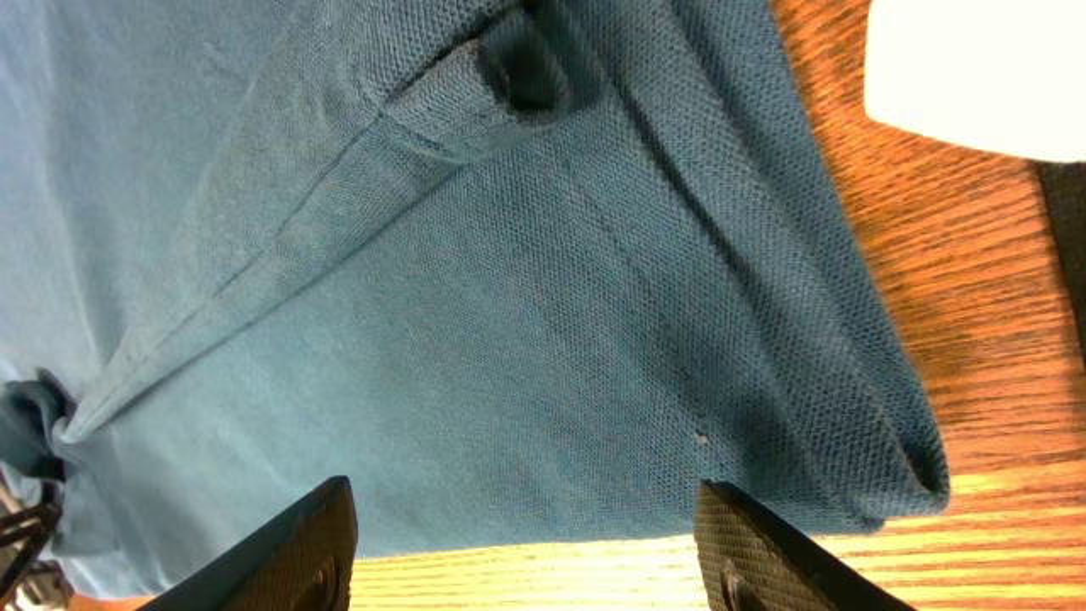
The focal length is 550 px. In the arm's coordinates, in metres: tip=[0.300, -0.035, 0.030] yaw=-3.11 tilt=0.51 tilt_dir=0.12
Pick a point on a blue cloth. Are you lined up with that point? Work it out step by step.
Blue cloth: at (428, 246)
Where the gripper would land: (614, 399)
Offset right in the image: about -0.052 m
Offset up in the image: about 0.024 m
Image right, in the arm's axes = (cos(yaw), sin(yaw)) = (cos(-3.11), sin(-3.11)) = (-1.000, -0.032)
Image up, in the arm's axes = (-sin(yaw), cos(yaw)) = (0.032, -1.000)
Move = offset right * image right + offset up * image up = -0.052 * (-1.000, -0.032) + 0.024 * (0.032, -1.000) = (0.053, -0.022) m
New position = tip + move = (0.300, -0.035) + (0.053, -0.022) = (0.353, -0.057) m
Distance to move = sqrt(0.053^2 + (-0.022)^2) = 0.057 m
Lined up (within 0.02 m)? 0.057 >= 0.02, so no
